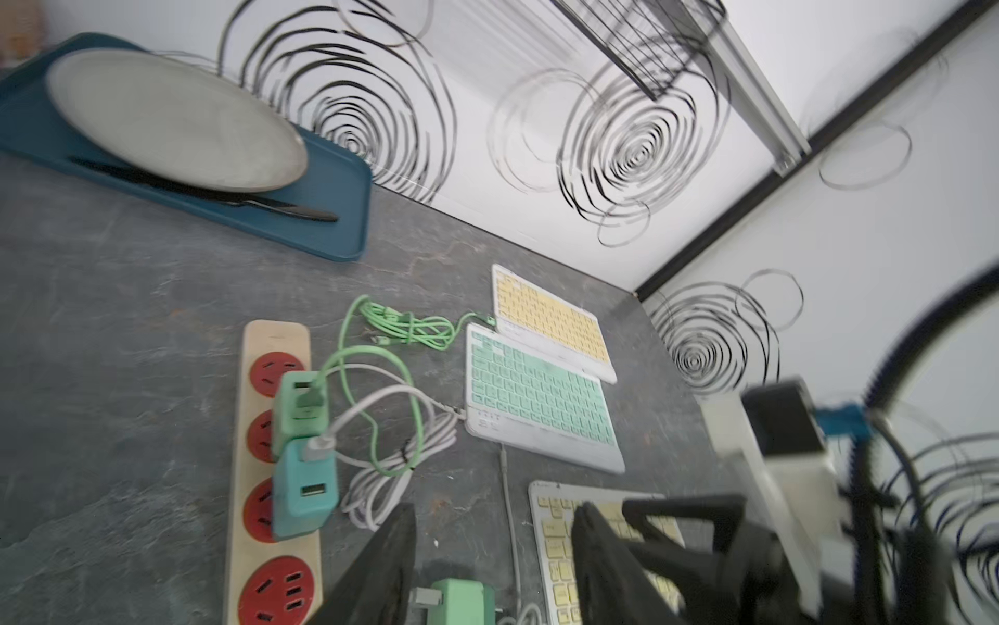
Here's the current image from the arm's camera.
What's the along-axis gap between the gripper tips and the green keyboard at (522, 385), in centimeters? 29.4 centimeters
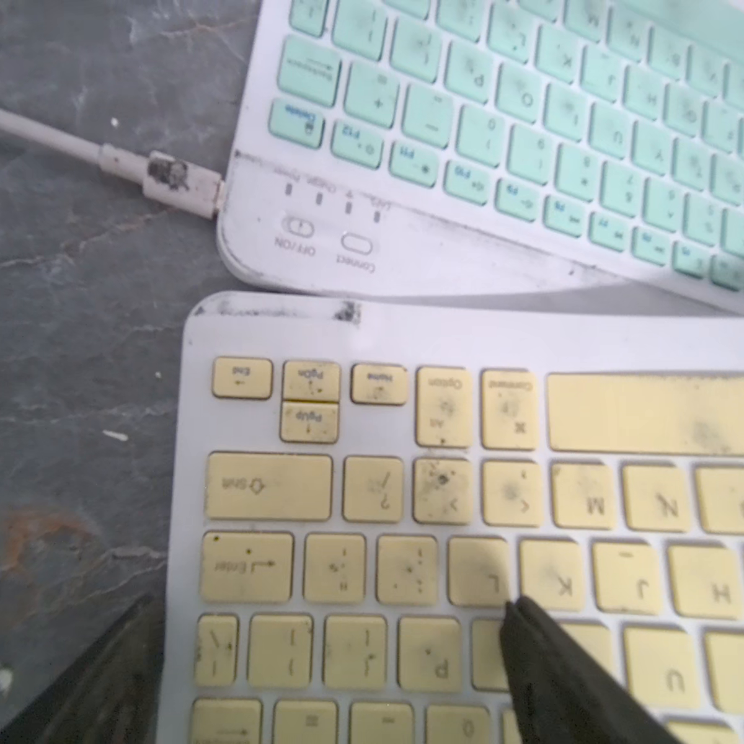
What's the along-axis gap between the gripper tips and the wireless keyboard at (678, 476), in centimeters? 1.5 centimeters
